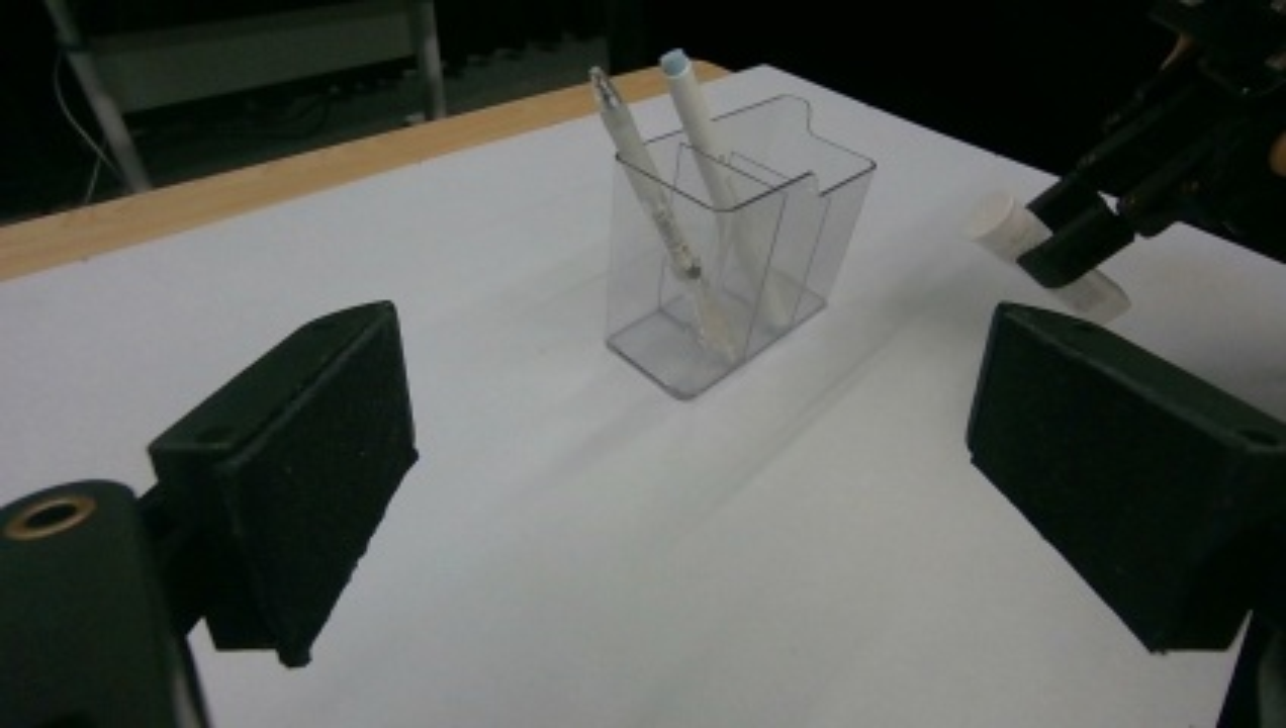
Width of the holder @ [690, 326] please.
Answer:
14.8 cm
